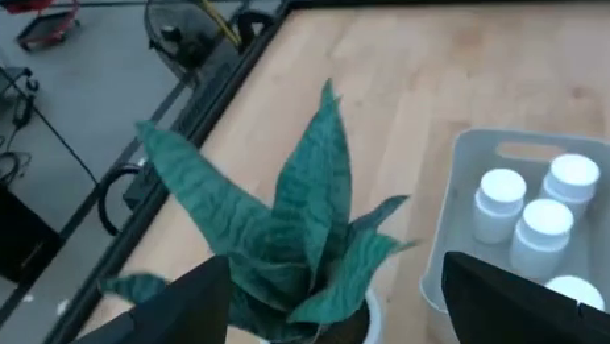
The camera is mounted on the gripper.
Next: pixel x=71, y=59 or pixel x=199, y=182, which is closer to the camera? pixel x=199, y=182
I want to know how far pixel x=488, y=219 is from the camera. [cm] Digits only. 37.8
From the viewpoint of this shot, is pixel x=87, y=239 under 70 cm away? no
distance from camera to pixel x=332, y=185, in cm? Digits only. 24.2
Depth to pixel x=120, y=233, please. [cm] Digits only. 48.6
